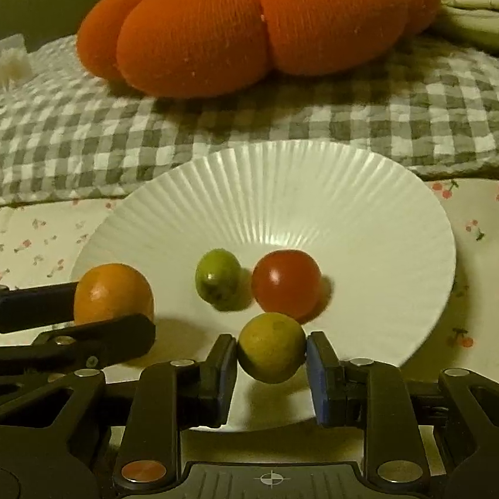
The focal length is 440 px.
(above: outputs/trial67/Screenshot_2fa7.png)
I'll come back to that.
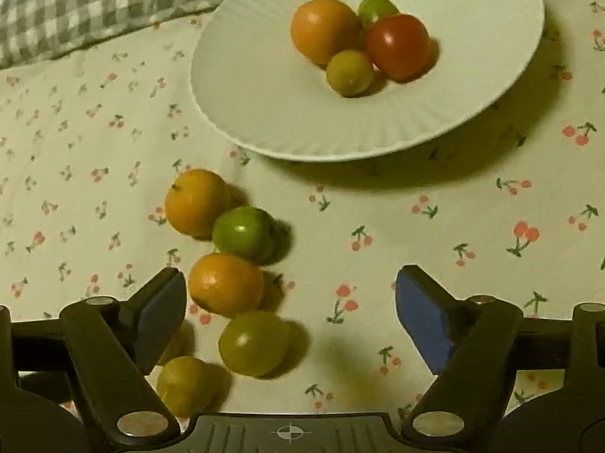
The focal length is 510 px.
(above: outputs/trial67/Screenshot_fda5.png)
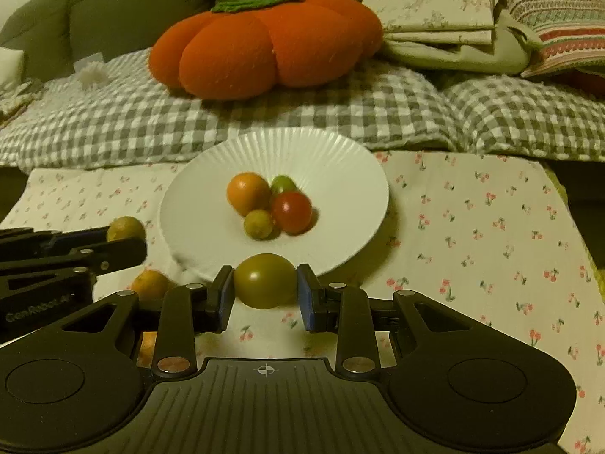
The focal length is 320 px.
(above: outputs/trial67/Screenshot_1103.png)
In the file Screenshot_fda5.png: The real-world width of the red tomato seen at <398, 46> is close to 4 cm.
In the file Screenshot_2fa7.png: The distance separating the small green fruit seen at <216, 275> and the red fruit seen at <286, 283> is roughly 4 cm.
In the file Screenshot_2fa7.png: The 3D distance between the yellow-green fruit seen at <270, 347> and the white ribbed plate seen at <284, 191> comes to 17 cm.
